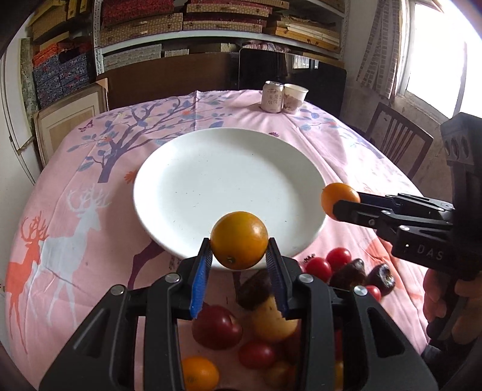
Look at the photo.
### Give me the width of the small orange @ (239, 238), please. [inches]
~1.5 inches

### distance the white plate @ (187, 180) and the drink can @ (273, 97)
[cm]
~37.8 centimetres

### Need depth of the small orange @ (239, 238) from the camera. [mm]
~104 millimetres

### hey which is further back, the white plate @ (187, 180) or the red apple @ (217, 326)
the white plate

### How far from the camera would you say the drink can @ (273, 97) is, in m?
~0.469 metres

